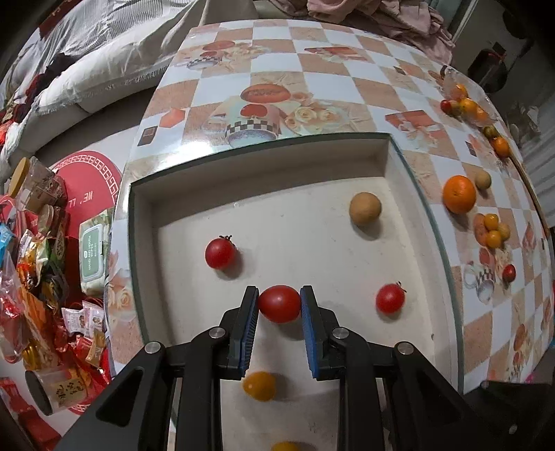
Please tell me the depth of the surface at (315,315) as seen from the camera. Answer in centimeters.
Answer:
9.2 centimeters, roughly.
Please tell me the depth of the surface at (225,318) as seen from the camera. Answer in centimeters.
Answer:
9.3 centimeters, roughly.
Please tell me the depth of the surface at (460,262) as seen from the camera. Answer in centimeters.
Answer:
15.8 centimeters, roughly.
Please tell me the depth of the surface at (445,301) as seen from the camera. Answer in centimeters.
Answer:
12.3 centimeters, roughly.
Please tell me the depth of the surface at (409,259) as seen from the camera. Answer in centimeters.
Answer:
15.4 centimeters, roughly.
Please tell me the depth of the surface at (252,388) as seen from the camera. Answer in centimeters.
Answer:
10.6 centimeters, roughly.
